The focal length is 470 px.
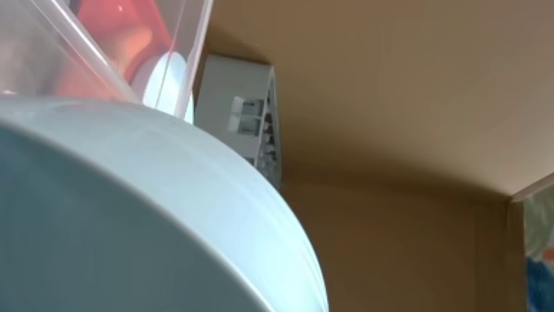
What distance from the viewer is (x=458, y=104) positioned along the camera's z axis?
0.731 m

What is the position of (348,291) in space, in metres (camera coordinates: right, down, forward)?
(0.181, 0.343, 1.153)

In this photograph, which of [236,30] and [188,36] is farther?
[236,30]

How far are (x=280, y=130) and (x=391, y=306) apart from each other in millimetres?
546

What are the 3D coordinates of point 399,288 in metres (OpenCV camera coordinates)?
(0.315, 0.338, 1.147)

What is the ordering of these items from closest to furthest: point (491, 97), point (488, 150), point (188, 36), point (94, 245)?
1. point (94, 245)
2. point (188, 36)
3. point (491, 97)
4. point (488, 150)

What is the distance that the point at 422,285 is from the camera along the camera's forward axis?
1146 mm

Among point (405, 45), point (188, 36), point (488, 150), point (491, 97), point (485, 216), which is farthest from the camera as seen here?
point (485, 216)

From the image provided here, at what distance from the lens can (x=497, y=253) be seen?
112.2cm

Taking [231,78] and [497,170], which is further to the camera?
[497,170]

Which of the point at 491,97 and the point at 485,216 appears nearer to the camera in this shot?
the point at 491,97

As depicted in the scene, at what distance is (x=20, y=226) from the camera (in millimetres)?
131

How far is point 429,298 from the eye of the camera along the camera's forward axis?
113.4cm

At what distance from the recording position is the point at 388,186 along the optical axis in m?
1.143

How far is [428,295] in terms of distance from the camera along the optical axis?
44.78 inches

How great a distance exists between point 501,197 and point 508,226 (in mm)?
104

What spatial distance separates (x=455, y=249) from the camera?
1.170 m

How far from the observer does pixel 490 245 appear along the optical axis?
3.719ft

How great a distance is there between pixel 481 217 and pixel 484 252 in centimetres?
9.0

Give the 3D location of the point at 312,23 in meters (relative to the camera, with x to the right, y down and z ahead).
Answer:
(0.049, -0.175, 0.633)

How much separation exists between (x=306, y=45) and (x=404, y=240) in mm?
696

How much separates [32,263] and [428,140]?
812 millimetres

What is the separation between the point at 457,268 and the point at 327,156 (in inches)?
18.76
